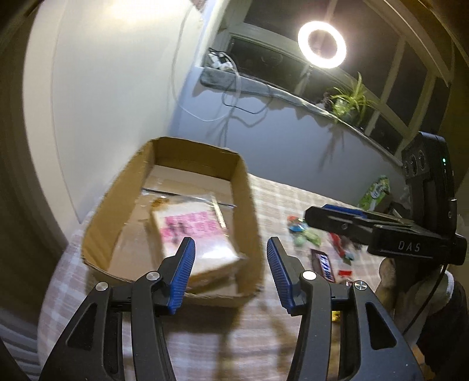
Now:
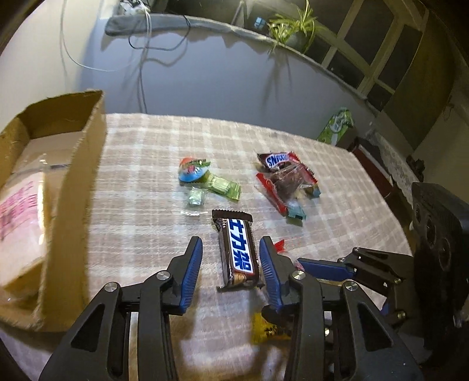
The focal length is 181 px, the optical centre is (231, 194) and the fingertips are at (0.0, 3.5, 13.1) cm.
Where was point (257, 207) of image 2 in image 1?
[328, 251]
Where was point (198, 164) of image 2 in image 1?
[300, 221]
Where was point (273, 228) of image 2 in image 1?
[336, 264]
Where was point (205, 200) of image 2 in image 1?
[303, 243]
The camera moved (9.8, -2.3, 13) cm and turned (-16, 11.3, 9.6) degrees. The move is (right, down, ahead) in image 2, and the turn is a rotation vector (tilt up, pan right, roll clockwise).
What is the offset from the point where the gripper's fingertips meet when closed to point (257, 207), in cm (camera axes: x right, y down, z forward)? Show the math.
Match in image 1: (328, 251)
Lens distortion: too large to triangulate
Estimated depth: about 20.6 cm
Right of the camera = (x - centre x) * depth / focal length = (257 - 231) * 20.6 / 181 = 3.0 cm
Down from the camera = (y - centre y) * depth / focal length = (207 - 194) * 20.6 / 181 = 1.5 cm
Offset = (right, down, depth) - fingertips = (3.0, 1.5, 20.6) - (0.0, 3.5, 13.1) = (3.0, -2.0, 7.5) cm
Is that point where the fingertips would close? no
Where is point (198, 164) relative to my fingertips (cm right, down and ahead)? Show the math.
Match in image 1: (300, 221)
Lens distortion: too large to triangulate
Estimated depth: about 18.8 cm
Right of the camera = (x - centre x) * depth / focal length = (198 - 231) * 18.8 / 181 = -3.4 cm
Down from the camera = (y - centre y) * depth / focal length = (164 - 194) * 18.8 / 181 = -3.1 cm
Offset = (right, down, depth) - fingertips = (-3.4, -3.1, 18.8) - (0.0, 3.5, 13.1) = (-3.4, -6.6, 5.7) cm
Is that point where the fingertips would close? no
